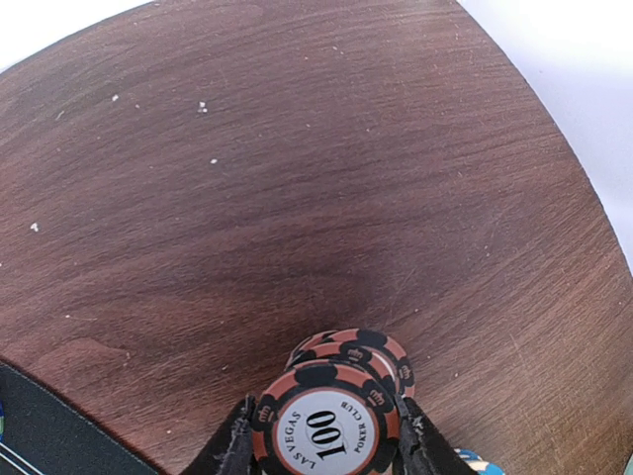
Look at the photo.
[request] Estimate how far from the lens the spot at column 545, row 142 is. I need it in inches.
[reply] 7.0
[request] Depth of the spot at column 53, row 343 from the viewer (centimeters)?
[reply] 11.7
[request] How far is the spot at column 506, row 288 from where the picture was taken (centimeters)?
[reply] 14.6
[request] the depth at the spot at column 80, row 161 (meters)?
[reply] 0.146
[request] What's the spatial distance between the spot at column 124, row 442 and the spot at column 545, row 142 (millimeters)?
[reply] 284
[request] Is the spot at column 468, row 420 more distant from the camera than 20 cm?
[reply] nope
